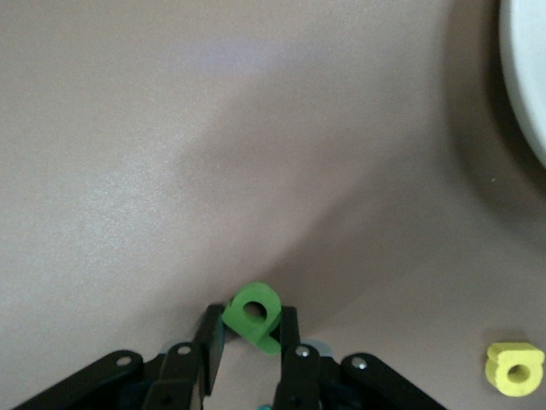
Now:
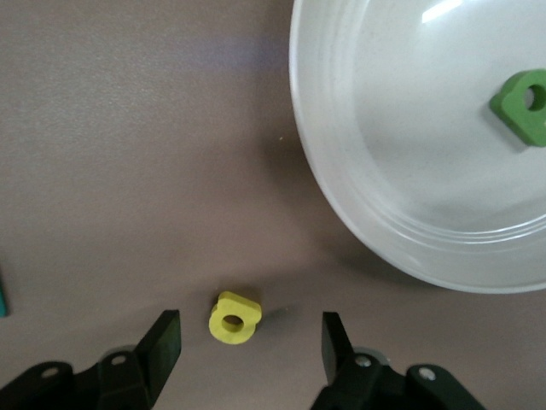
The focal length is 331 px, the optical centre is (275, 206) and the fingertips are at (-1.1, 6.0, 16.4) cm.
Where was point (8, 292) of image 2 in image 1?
out of view
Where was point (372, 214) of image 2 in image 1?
out of view
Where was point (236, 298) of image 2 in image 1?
[513, 346]
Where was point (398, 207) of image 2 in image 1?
out of view
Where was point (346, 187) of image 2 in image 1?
out of view
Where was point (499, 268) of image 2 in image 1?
out of view
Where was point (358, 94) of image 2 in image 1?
out of view
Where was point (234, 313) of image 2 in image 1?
[517, 363]
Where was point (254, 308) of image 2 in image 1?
[534, 350]
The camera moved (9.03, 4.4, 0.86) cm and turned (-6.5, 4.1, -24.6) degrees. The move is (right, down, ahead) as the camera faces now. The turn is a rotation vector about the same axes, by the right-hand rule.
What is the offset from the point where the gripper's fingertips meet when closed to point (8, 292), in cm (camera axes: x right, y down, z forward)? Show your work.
Match in image 1: out of view, so can't triangulate
Depth by eye ≈ 17.0 cm
Right of the camera ≈ -13.9 cm
Down from the camera ≈ 4.5 cm
Offset = (right, down, depth) - fingertips = (-13.9, 4.5, 17.0) - (-1.1, 6.0, 16.4) = (-12.8, -1.5, 0.6) cm
If I closed now, would that point be between the fingertips? no
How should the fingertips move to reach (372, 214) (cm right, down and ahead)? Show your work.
Match in image 1: out of view, so can't triangulate
Depth by eye ≈ 15.1 cm
Right of the camera = (x - centre x) · depth / focal length = (372 - 275) · 15.1 / 331 = 4.4 cm
Down from the camera = (y - centre y) · depth / focal length = (214 - 206) · 15.1 / 331 = 0.4 cm
Offset = (right, down, depth) - fingertips = (4.4, 0.4, 15.1) - (-1.1, 6.0, 16.4) = (5.5, -5.6, -1.3) cm
If I closed now, would that point be between the fingertips? no
